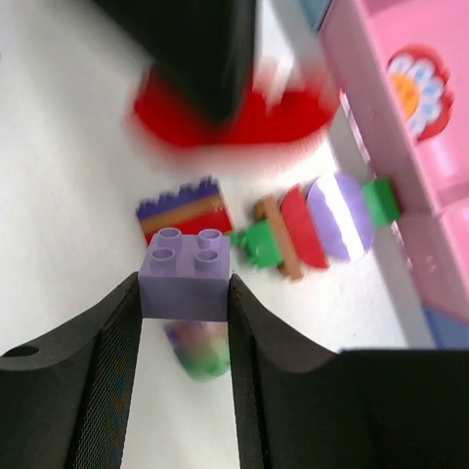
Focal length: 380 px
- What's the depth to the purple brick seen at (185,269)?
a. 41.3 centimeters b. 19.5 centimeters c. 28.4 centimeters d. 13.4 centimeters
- d
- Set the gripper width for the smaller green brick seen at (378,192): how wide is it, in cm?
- 2.0 centimeters.
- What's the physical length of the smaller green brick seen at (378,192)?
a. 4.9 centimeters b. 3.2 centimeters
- b
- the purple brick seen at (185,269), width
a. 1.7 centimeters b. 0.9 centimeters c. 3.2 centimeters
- c
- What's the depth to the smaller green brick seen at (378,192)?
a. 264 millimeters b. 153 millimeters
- a
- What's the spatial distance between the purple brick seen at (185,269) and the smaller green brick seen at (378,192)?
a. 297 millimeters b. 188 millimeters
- b
